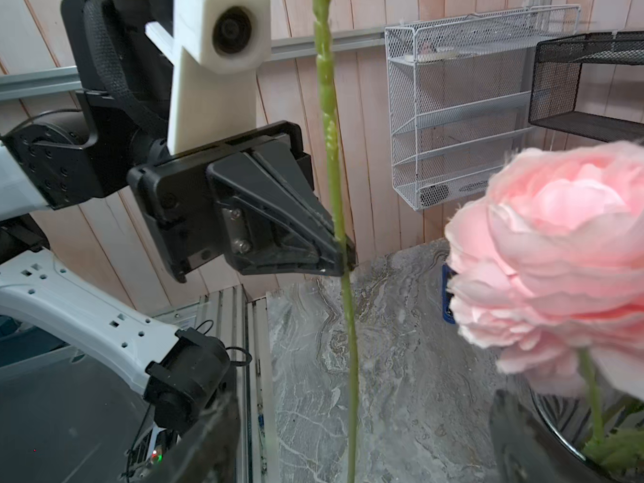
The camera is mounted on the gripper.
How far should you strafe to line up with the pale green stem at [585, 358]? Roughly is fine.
Maybe 0.06 metres to the right.

